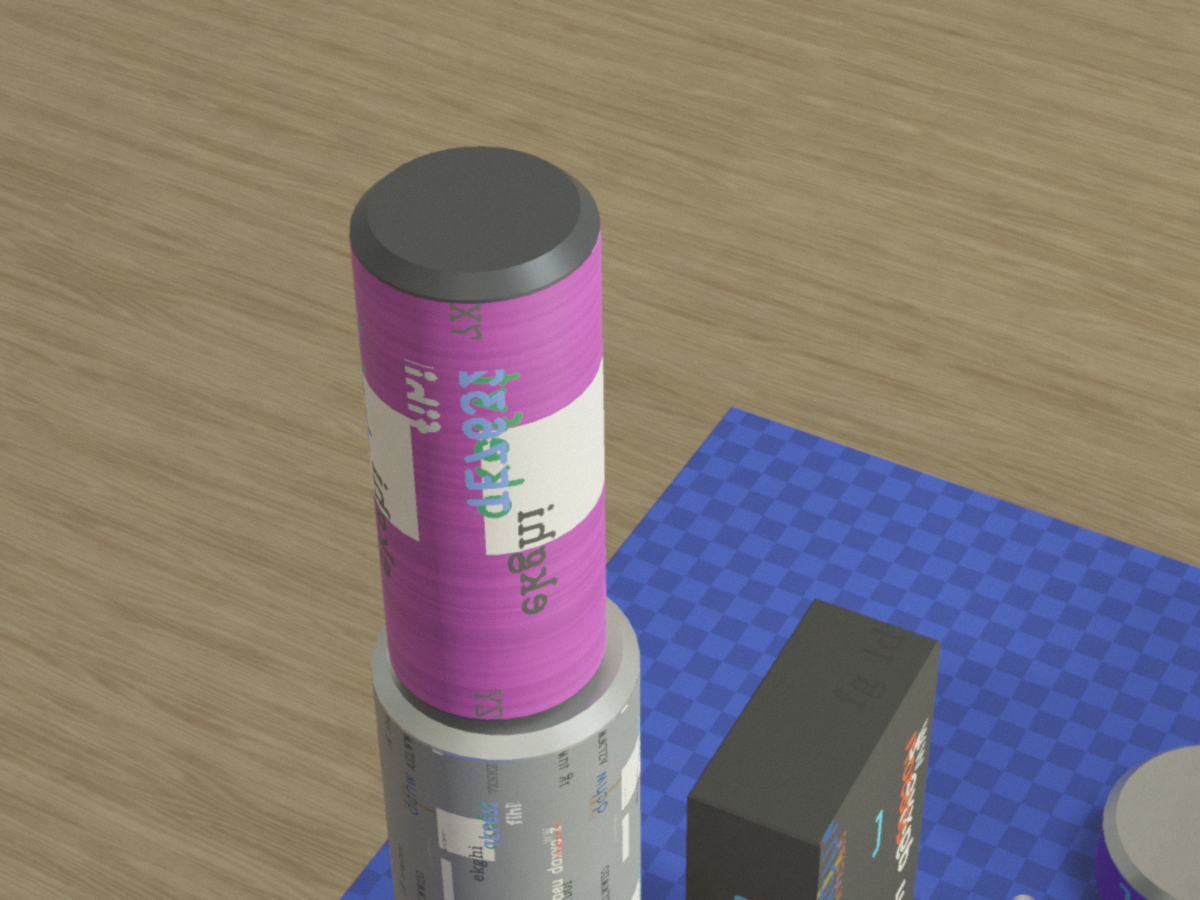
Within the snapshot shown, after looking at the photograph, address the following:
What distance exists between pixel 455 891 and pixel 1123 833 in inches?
13.23

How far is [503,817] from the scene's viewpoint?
0.627 metres

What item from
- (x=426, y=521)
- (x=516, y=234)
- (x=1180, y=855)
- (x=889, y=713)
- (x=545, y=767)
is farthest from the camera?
(x=1180, y=855)

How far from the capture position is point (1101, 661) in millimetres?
1014

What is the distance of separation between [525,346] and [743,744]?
0.779ft

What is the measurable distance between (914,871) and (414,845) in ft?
0.809

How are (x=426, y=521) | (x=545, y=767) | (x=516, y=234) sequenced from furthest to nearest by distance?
1. (x=545, y=767)
2. (x=426, y=521)
3. (x=516, y=234)

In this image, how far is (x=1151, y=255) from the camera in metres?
2.546

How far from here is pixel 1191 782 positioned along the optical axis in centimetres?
92.1

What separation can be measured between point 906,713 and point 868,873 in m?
0.054

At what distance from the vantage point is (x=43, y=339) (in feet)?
8.096

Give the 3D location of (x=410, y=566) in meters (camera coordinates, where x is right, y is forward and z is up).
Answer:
(-0.043, 0.586, -0.026)

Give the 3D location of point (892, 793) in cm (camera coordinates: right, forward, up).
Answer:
(8.8, 77.7, -10.3)

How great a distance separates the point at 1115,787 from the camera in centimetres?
92.4

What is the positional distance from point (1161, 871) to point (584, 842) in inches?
12.64

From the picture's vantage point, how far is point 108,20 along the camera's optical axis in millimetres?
2892

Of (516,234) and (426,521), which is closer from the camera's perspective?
(516,234)

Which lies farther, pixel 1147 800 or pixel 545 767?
pixel 1147 800

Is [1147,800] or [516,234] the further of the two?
[1147,800]

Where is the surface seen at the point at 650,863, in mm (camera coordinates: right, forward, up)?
(18, 941, -150)

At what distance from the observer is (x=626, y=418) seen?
2.371 m

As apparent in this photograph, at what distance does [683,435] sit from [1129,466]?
399 mm

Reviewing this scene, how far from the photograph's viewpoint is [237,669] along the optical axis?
2139 mm
